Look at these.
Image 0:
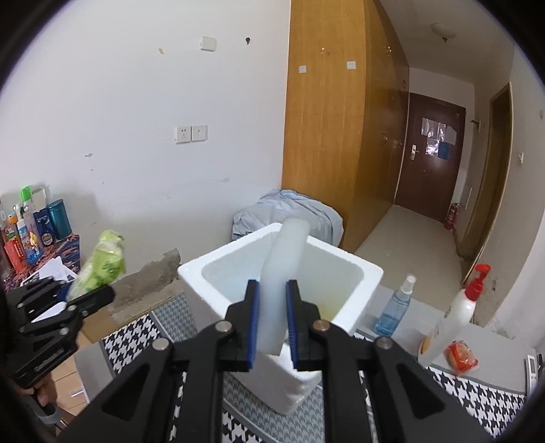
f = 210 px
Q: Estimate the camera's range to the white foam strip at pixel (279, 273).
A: 0.4 ft.
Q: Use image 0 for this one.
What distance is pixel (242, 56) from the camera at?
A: 2.9 ft.
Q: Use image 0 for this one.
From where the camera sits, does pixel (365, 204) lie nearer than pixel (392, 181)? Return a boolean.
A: True
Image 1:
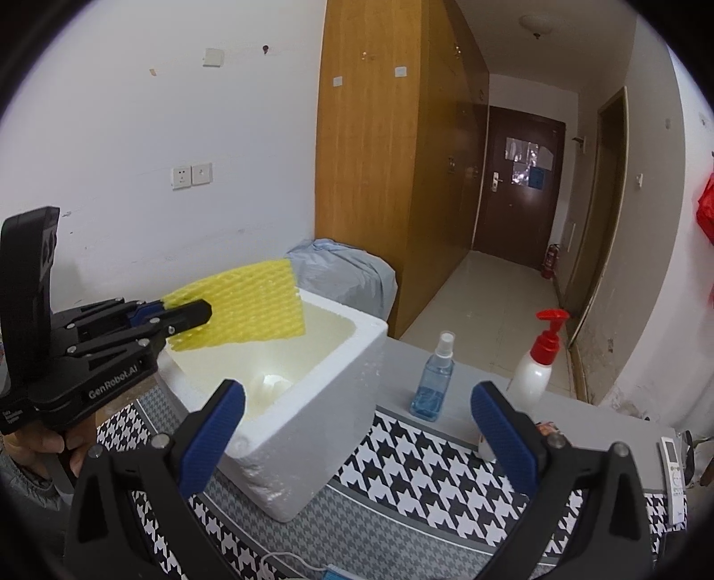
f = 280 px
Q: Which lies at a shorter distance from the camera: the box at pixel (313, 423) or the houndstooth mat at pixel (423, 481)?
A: The box.
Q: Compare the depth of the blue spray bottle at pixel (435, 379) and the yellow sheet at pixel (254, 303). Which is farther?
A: The blue spray bottle.
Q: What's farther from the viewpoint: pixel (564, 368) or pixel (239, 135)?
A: Pixel (564, 368).
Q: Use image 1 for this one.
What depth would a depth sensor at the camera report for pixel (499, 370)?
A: 4.9 ft.
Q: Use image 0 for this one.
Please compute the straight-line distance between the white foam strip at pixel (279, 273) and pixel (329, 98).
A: 4.5 ft.
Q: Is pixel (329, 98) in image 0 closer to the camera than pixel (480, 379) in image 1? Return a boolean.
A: False
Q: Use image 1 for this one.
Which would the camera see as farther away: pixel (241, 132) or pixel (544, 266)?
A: Pixel (544, 266).
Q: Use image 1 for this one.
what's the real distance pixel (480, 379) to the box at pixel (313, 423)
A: 1.1 ft.
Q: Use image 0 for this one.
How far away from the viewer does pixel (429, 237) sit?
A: 7.4 ft.
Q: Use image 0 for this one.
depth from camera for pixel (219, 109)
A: 3.2 ft.
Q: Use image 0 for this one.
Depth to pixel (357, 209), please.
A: 4.8 ft.
